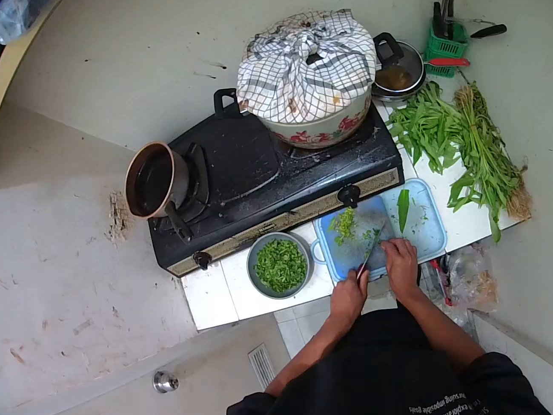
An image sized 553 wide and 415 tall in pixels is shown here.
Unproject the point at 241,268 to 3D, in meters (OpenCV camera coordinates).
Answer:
(-0.106, 0.174, 0.739)

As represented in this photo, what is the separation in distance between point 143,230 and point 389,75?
86.9 cm

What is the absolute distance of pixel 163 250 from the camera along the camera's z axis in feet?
2.322

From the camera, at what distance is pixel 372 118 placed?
55.1cm

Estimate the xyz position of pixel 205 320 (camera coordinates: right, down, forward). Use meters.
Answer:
(-0.243, 0.350, 0.770)

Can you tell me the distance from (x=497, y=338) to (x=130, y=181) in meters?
1.483

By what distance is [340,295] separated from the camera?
537 millimetres

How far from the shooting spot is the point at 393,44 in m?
0.386

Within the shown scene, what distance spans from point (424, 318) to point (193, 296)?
681 millimetres

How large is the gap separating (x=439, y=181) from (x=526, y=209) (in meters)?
0.266

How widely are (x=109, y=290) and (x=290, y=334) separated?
4.054ft

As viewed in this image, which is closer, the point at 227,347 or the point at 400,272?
the point at 400,272

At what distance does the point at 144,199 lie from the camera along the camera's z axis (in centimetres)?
68.6

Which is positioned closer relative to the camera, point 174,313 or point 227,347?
point 174,313

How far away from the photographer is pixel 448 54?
517 mm

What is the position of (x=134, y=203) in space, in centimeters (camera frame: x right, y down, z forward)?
(-40.0, -2.0, 65.2)

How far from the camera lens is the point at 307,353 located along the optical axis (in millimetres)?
459

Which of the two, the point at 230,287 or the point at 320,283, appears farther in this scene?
the point at 230,287

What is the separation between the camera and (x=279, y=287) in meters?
0.648

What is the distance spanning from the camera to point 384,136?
541 mm

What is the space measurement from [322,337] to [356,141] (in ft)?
1.404
